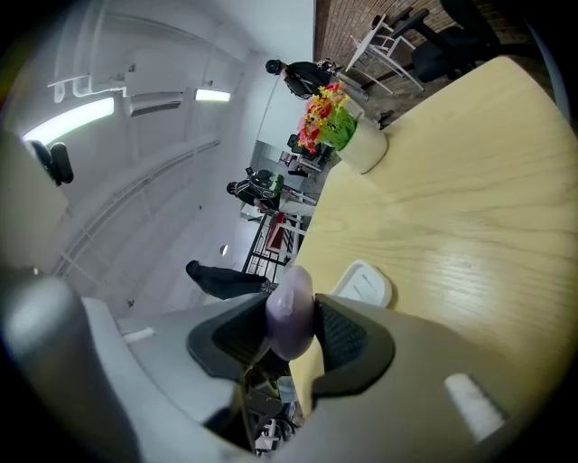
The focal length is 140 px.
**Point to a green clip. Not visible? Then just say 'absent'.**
absent

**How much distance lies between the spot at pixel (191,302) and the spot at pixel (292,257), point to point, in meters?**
5.83 m

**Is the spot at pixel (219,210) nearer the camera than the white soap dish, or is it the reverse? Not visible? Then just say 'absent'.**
the white soap dish

